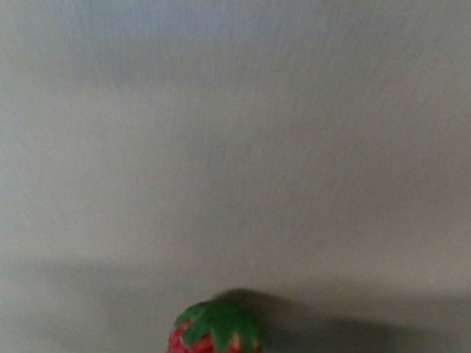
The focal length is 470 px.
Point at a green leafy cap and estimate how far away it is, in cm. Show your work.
Position in the image: (216, 319)
Edge pixels: (178, 317), (260, 336)
Size in pixels = √((260 - 178)² + (336 - 317)²) = 84 px
True size ≈ 2.7 cm
Distance from the camera = focal length × true size / size in pixels = 470 × 2.7 / 84 = 15.1 cm
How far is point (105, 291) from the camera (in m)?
0.179
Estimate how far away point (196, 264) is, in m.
0.154
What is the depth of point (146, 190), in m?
0.144
